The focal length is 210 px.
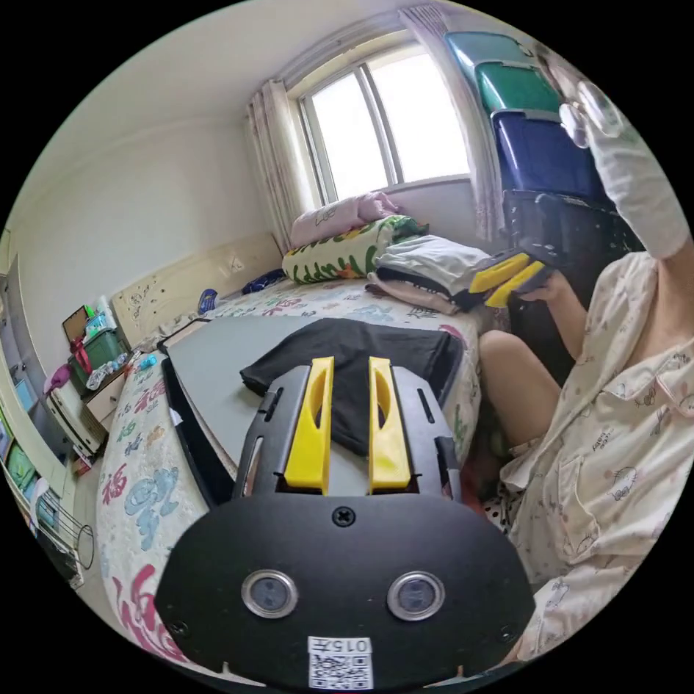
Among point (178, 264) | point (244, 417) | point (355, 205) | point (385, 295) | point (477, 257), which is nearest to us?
point (244, 417)

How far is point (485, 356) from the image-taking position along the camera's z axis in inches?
20.71

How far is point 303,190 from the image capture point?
2160 millimetres

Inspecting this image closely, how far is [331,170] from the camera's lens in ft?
7.163

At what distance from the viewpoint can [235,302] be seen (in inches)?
85.34

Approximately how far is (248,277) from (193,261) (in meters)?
0.865

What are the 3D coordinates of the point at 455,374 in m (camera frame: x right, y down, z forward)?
(0.237, 0.059, 0.411)

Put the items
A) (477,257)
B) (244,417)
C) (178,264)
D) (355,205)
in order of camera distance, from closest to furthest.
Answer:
(244,417)
(477,257)
(355,205)
(178,264)

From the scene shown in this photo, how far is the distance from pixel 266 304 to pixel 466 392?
4.911 ft

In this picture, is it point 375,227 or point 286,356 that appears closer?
point 286,356

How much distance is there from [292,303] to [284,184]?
2.129m

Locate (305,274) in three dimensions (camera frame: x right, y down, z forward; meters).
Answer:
(-0.380, -0.675, 1.834)

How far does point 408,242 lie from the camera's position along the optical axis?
3.303ft

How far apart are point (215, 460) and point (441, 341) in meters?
0.590

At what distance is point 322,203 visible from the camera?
2.464 metres

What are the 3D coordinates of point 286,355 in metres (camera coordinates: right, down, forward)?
(-0.174, 0.024, 0.573)

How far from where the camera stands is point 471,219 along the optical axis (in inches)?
54.33

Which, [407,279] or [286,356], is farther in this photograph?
[407,279]

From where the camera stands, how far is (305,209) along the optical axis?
2.257 m

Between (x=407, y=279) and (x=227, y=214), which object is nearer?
(x=407, y=279)

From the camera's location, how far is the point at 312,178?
88.56 inches

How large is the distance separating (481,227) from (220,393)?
1.906 m

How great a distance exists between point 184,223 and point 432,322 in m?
3.266
